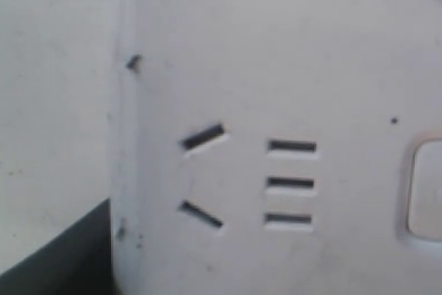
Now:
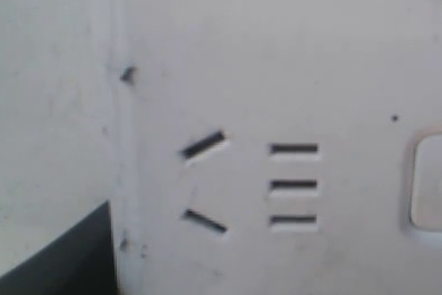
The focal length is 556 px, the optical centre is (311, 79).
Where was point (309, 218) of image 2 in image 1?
moved
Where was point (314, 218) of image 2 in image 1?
moved
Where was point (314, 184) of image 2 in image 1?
moved
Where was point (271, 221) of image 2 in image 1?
moved
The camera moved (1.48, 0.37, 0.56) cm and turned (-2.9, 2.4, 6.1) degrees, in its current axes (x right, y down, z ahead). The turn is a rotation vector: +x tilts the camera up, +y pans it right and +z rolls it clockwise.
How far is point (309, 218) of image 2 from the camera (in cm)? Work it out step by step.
In image 1: it moved, so can't triangulate
Estimated depth ≈ 8.3 cm
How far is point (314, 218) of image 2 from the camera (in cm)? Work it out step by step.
In image 1: it moved, so can't triangulate
Estimated depth ≈ 8.3 cm
